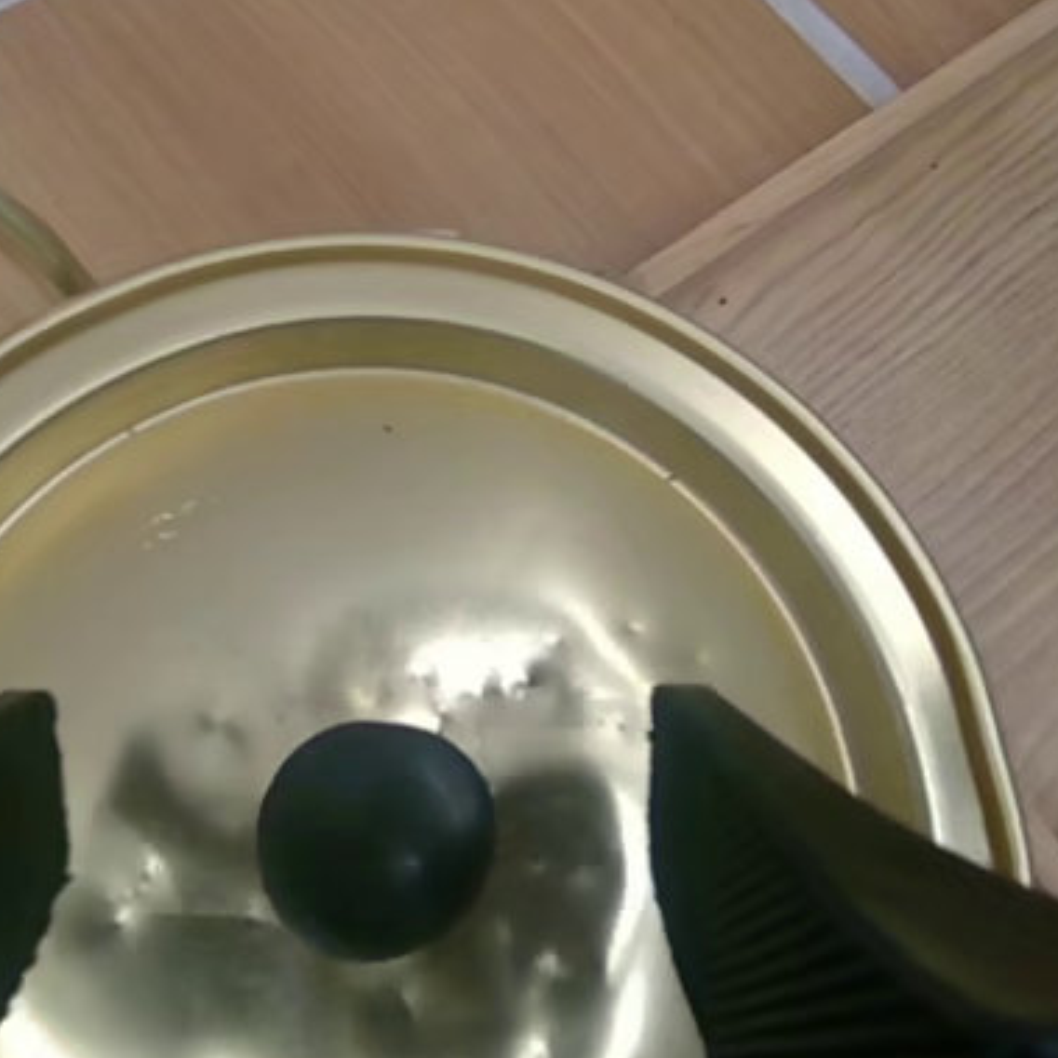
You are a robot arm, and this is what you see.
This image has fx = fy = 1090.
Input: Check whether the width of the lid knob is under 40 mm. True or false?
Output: True.
